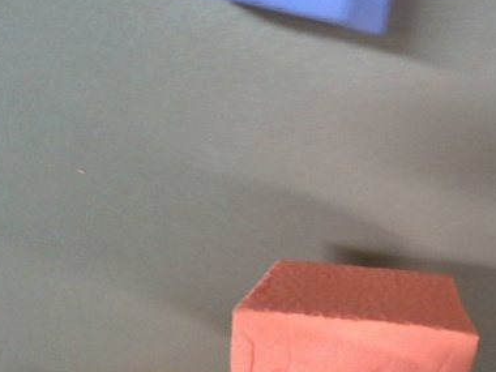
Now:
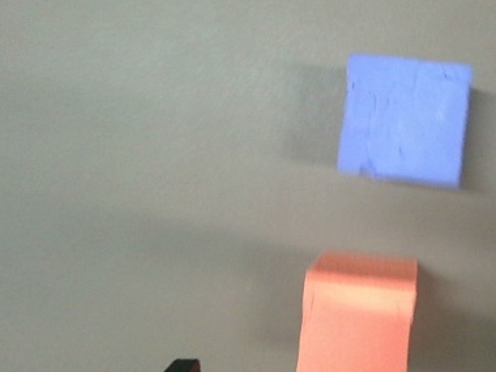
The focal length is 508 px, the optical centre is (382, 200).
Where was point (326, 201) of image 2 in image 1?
[188, 55]
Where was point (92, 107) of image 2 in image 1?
out of view
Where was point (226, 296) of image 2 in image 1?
[47, 185]
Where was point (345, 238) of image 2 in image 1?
[214, 118]
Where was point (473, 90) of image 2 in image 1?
out of view
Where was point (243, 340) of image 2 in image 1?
[72, 250]
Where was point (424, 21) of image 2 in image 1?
out of view
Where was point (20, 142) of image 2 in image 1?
out of view
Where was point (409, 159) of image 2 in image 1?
out of view
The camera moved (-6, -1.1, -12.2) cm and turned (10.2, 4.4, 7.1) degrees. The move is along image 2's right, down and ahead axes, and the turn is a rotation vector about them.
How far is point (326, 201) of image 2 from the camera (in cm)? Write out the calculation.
Same point in image 1: (188, 55)
Lens distortion: small
Corrected for the turn = (188, 55) rotated by (-10.2, -4.4, -7.1) degrees = (137, 173)
Parallax in x = 137 - 326 = -189 px
Pixels from centre = 137 - 382 = -245 px
Depth = (focal length * move right - pixels from centre * move ahead) / parallax = (508 * (-6) - (-245) * (-12.2)) / (-189) = (-3048 - 2989) / (-189) = -6037 / (-189) = 31.9 cm
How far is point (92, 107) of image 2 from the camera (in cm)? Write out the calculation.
Same point in image 1: out of view, so can't triangulate
Depth ≈ 31.8 cm
